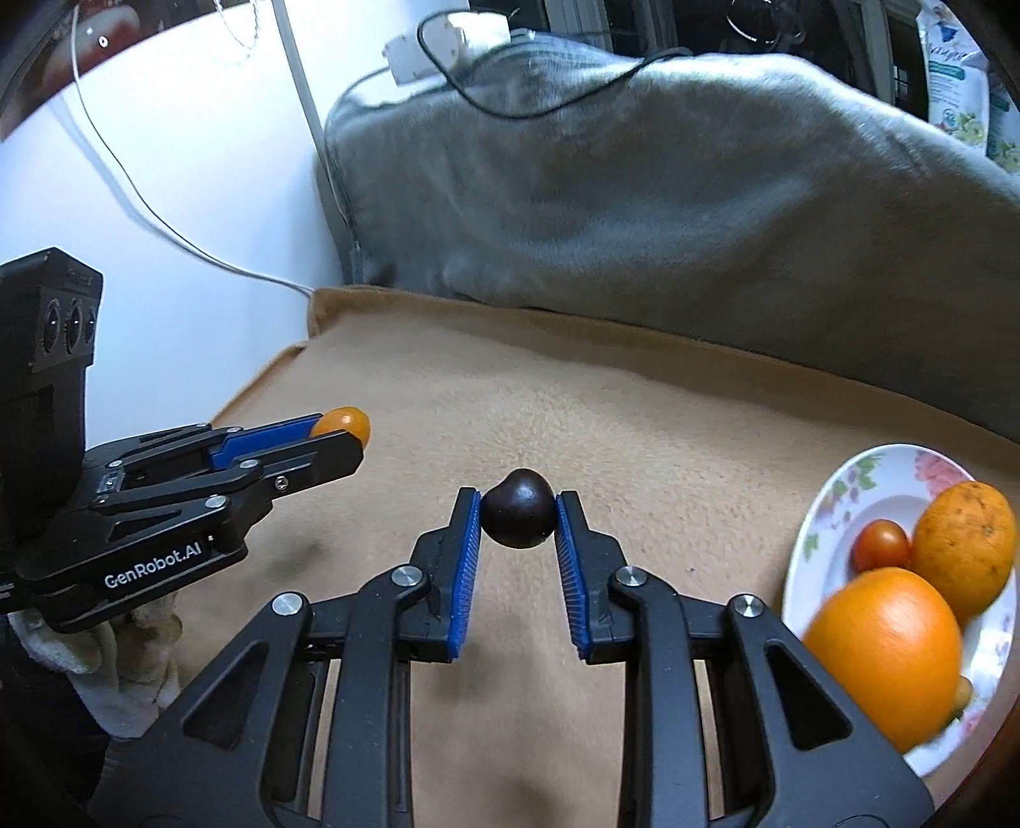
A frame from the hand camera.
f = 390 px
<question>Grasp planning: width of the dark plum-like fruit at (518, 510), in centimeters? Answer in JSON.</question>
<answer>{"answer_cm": 2.4}</answer>
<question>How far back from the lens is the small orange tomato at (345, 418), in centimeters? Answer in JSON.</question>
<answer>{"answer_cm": 15.6}</answer>
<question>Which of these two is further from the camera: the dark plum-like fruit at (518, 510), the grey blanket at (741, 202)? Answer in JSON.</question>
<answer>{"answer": "grey blanket"}</answer>
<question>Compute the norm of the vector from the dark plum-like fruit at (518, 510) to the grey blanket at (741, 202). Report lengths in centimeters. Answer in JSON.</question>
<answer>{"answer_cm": 18.5}</answer>
